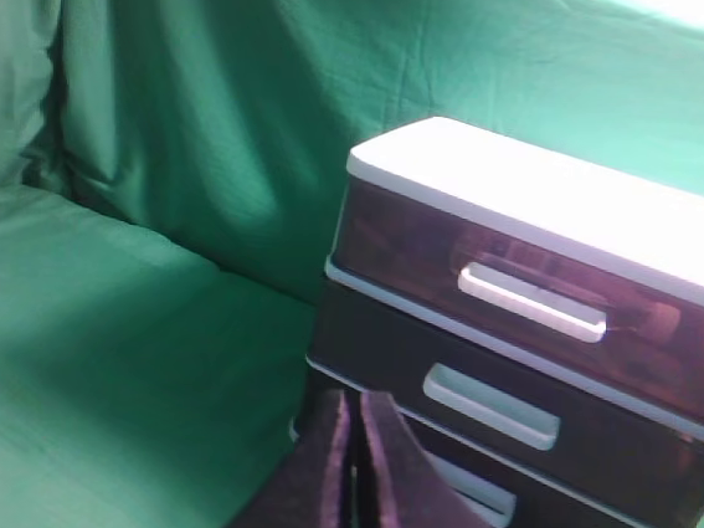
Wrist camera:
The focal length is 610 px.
Of the surface at (174, 255) and the surface at (407, 437), the one nearer the lens is the surface at (407, 437).
The distance from the surface at (186, 331) to the surface at (174, 255) is 17.3 cm.
Between the surface at (186, 331) and the surface at (637, 446), the more distant from the lens is the surface at (186, 331).
Measured in 3D, the distance from the surface at (466, 341) to the surface at (626, 364) is 11.4 cm.
Looking at the surface at (626, 364) and the surface at (152, 475), the one further back is the surface at (152, 475).
Taking depth into account, the surface at (407, 437) and the surface at (152, 475) are 50.6 cm apart.
Measured from the camera, the surface at (466, 341) is 47.7 cm away.
